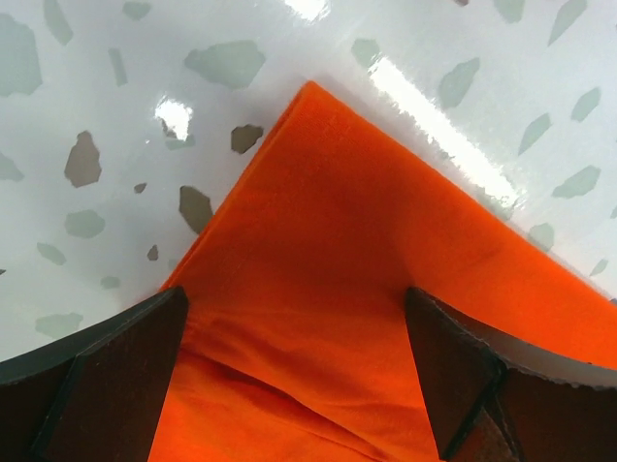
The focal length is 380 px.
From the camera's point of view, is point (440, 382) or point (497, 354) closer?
point (497, 354)

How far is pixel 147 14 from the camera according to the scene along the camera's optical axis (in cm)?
11.4

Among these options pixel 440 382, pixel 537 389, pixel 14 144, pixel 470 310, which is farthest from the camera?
pixel 470 310

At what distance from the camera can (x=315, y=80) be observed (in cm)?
12.1

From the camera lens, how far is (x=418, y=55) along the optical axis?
11.8cm

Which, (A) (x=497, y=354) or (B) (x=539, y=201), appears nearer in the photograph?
(A) (x=497, y=354)

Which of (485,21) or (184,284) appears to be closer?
(485,21)

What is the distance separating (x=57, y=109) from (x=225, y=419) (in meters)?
0.141

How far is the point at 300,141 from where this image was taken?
0.127 metres

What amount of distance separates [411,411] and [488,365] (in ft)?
0.359

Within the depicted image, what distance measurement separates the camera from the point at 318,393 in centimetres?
16.5

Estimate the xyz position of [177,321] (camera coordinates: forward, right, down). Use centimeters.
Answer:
(13.7, -4.8, 3.3)

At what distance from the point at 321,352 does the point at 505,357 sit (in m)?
0.092

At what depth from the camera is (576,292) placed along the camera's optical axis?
14.9 centimetres

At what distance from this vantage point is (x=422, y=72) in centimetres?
12.0

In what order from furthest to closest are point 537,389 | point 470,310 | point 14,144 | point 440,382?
1. point 470,310
2. point 14,144
3. point 440,382
4. point 537,389

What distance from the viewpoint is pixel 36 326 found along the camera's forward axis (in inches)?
6.33

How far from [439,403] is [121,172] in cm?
12.9

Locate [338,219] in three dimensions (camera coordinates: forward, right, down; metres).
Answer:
(0.137, 0.011, -0.004)

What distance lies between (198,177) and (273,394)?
4.05 inches

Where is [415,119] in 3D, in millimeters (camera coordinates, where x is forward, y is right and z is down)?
(126, 36, -37)

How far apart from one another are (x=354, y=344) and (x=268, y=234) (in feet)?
0.198

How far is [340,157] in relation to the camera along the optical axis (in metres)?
0.128
